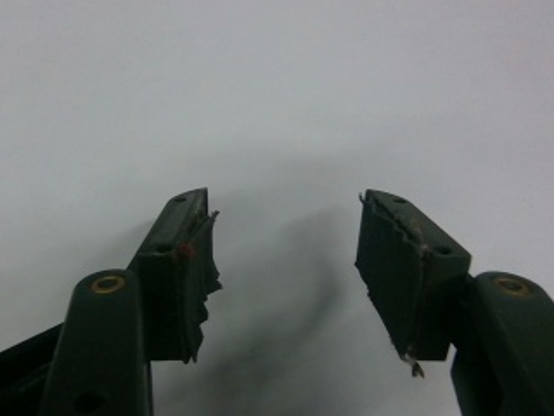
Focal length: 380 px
Pixel (x=272, y=94) lies at roughly 0.153m from the camera.
Looking through the camera, pixel (x=355, y=186) is about 0.135m away.
The image puts pixel (x=106, y=292) at a depth of 0.063m.
Relative to the camera, pixel (x=518, y=94) sits at a depth of 0.159m.
Of pixel (x=476, y=354) and pixel (x=286, y=385), the camera is closer to pixel (x=476, y=354).
In camera coordinates, pixel (x=236, y=260) has a depth of 0.120m.
